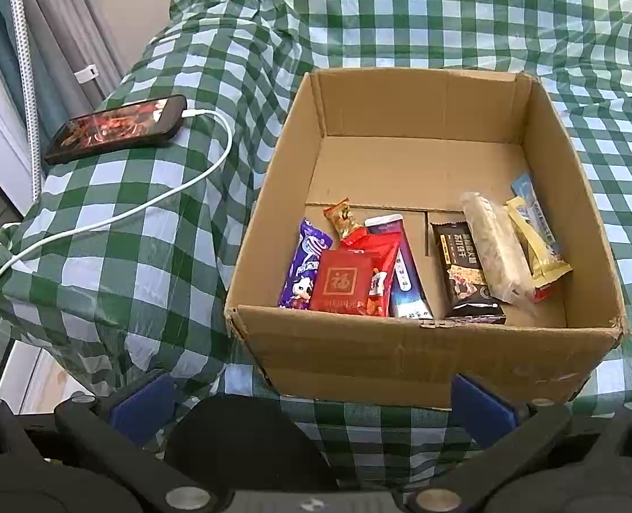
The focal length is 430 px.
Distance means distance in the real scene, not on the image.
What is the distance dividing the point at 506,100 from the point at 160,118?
15.40 inches

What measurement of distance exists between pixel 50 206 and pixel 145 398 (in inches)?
12.14

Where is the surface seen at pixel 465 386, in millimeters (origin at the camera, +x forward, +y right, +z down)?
(125, 47, 41)

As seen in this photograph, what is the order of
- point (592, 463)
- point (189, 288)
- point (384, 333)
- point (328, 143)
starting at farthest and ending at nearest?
1. point (328, 143)
2. point (189, 288)
3. point (384, 333)
4. point (592, 463)

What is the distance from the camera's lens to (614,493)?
0.049 meters

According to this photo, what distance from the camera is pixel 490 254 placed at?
353 millimetres

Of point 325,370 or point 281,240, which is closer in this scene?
point 325,370

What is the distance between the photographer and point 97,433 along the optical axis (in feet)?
0.239

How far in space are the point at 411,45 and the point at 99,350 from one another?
0.683m

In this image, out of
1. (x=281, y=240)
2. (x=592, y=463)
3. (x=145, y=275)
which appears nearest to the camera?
(x=592, y=463)

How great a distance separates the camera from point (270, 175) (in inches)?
14.44

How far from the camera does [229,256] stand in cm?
45.6

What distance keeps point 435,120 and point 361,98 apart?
0.097m

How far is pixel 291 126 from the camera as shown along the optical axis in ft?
1.377

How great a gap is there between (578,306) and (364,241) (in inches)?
8.22

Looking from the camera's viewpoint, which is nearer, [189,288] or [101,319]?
[101,319]

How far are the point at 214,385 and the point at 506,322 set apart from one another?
0.277m

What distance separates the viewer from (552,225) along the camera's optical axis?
0.385 m

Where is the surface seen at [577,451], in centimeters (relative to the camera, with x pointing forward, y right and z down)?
(7.5, 5.9, 4.3)

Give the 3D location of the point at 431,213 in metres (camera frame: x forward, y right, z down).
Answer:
(0.448, 0.124, -0.047)

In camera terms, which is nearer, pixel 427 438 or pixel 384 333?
pixel 384 333

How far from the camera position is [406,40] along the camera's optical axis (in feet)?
2.235

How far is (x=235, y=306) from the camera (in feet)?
0.959
